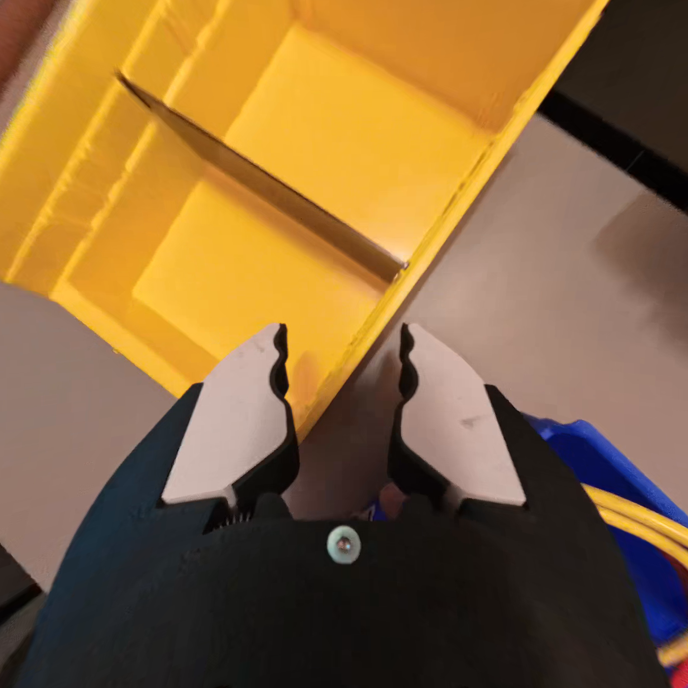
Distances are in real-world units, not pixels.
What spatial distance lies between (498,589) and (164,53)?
0.283m

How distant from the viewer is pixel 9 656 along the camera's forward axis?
1.755ft

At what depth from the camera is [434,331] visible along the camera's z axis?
0.715 feet

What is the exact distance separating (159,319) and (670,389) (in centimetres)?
38.1

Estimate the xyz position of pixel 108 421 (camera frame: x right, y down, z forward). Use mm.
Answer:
(-212, 70, 260)

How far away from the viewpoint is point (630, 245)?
0.197 m

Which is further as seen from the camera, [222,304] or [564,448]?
[222,304]

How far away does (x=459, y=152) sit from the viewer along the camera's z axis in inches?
8.33

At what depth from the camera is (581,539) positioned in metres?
0.054

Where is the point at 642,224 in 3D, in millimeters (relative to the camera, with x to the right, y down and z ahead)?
(203, -81, 196)

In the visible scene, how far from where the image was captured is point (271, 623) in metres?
0.041

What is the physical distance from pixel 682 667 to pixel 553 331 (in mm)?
182

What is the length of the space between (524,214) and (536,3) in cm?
10.5

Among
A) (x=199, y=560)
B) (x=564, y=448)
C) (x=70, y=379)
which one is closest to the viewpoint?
(x=199, y=560)

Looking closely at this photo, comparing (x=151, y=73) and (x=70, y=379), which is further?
(x=70, y=379)

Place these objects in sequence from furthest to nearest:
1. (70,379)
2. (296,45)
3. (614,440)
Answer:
(70,379)
(296,45)
(614,440)

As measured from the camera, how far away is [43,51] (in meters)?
0.265

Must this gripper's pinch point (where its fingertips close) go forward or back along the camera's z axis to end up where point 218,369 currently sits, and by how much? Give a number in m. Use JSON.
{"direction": "back", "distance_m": 0.048}

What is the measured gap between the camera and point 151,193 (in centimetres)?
21.6

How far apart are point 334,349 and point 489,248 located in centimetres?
13.7

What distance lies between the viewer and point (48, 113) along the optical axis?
151 mm

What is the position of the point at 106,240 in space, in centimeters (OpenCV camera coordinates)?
(-17.3, -7.5, 21.0)

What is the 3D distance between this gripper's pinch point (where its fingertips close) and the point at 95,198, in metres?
0.191

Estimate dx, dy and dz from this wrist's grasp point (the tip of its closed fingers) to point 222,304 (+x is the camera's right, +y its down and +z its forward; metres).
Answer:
(-0.102, -0.025, 0.097)

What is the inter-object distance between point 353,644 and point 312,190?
25.2 cm

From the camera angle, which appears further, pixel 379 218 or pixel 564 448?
pixel 379 218

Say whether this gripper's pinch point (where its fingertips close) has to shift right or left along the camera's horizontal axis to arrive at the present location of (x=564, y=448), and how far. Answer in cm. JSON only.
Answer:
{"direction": "right", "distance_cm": 11.8}
